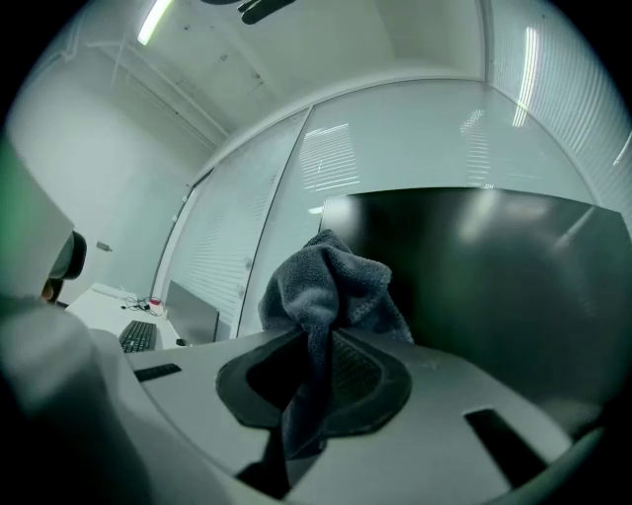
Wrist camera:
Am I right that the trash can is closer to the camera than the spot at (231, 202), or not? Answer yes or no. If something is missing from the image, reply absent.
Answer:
absent
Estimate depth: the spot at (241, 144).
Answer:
127.1 cm
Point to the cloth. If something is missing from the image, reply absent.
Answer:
(331, 287)
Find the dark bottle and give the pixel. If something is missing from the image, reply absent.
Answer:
absent
